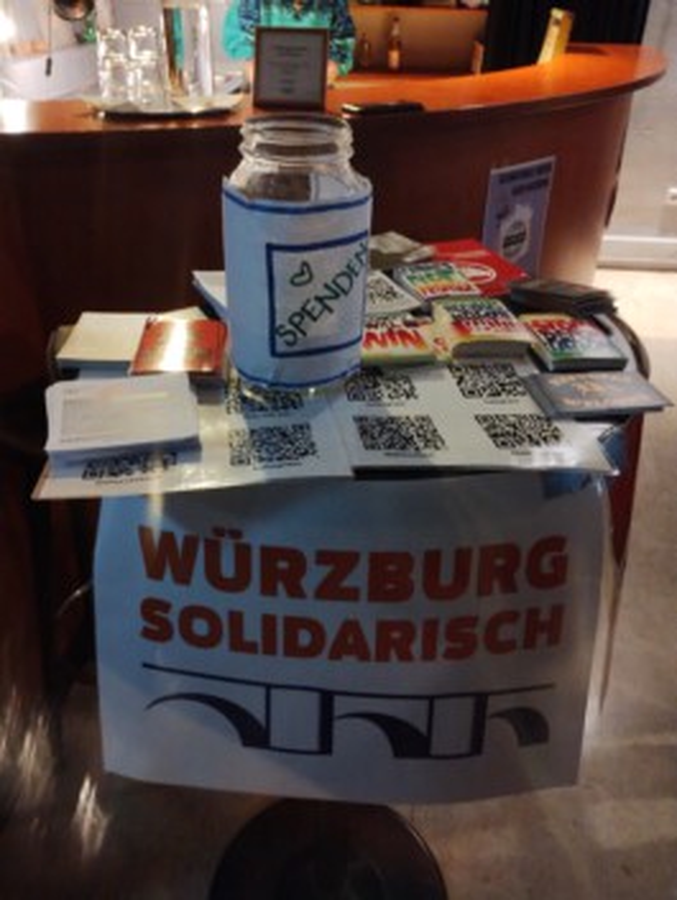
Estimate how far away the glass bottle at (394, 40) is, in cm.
364.0
